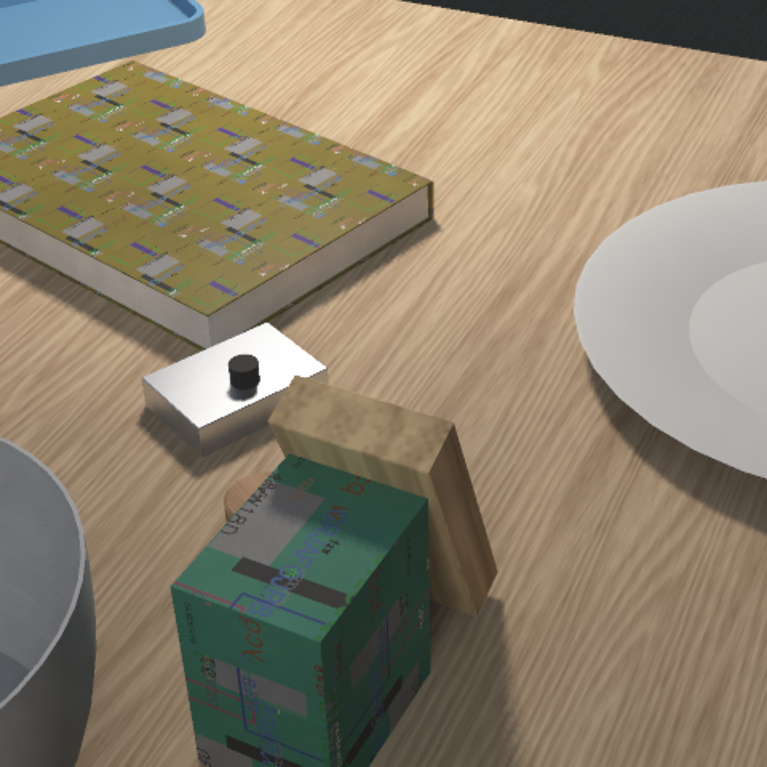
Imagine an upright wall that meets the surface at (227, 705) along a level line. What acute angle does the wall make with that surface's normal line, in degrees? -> 90°
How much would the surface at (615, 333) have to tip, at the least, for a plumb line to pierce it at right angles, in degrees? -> 13°
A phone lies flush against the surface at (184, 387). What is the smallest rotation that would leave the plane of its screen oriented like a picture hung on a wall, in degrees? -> 90°
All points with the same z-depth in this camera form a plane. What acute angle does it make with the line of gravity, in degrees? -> 37°
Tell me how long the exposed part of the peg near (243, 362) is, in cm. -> 0.9 centimeters
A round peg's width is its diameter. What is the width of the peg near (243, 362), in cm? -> 1.3 centimeters
